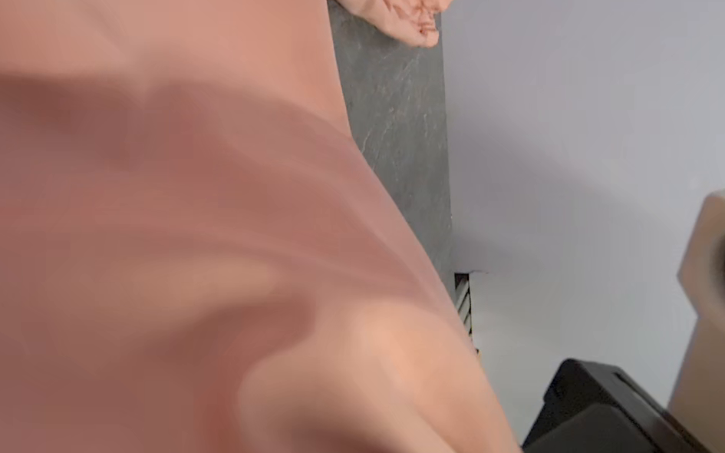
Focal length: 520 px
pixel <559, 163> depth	62.3 centimeters.
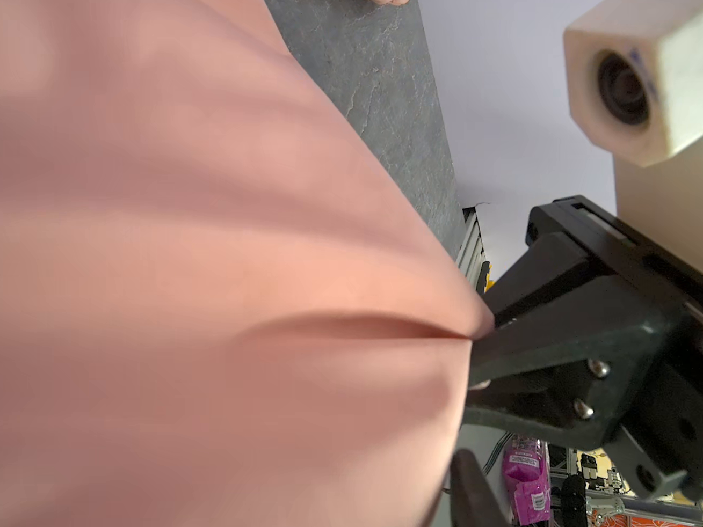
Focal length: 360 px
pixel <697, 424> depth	9.1 centimeters.
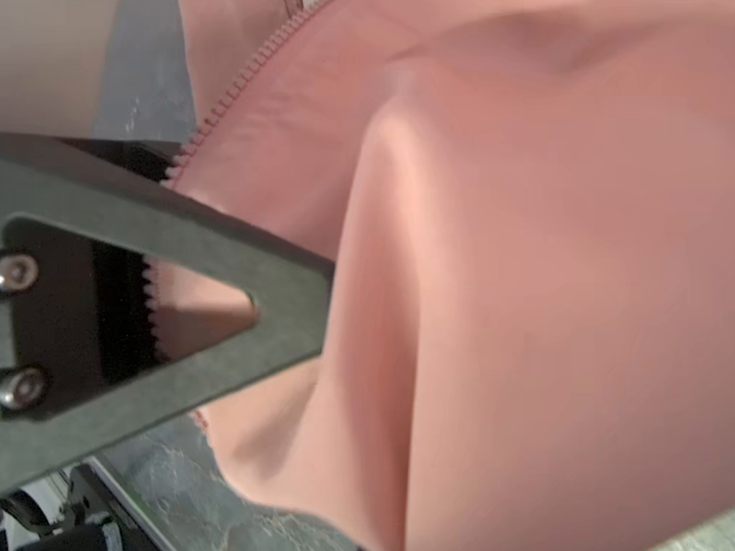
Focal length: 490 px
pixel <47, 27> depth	12.2 centimeters.
